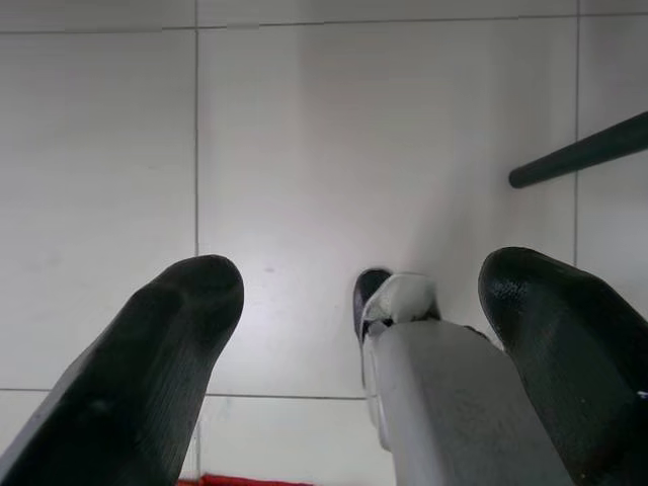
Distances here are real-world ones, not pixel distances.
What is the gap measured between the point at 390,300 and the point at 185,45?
0.552 m

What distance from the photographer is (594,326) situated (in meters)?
0.065

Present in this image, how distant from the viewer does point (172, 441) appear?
0.223ft

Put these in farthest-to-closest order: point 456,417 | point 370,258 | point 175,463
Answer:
point 370,258
point 456,417
point 175,463

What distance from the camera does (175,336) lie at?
0.067 metres

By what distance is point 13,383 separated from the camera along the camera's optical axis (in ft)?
2.171

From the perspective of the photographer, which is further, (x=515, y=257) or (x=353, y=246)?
(x=353, y=246)

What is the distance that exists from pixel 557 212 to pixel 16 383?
2.955 feet

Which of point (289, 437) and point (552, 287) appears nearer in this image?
point (552, 287)

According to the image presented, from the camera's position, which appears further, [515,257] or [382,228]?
[382,228]

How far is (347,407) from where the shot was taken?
64.2 cm

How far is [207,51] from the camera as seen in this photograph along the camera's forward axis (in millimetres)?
641

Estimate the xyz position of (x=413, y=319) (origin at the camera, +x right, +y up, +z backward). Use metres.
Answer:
(0.061, -0.058, -0.298)

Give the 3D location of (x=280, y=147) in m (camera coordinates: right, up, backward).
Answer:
(-0.074, 0.144, -0.641)

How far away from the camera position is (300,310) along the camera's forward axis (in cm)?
63.8

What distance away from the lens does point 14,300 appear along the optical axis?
66.8 centimetres

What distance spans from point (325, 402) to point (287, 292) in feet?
0.603

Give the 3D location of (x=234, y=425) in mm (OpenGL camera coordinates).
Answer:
(-149, -293, -645)

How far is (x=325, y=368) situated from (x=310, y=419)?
86 mm

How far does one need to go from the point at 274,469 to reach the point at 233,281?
65.4cm

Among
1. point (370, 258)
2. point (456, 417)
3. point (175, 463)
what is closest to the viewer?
point (175, 463)

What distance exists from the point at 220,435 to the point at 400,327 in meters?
0.498

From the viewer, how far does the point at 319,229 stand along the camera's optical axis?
0.638 metres
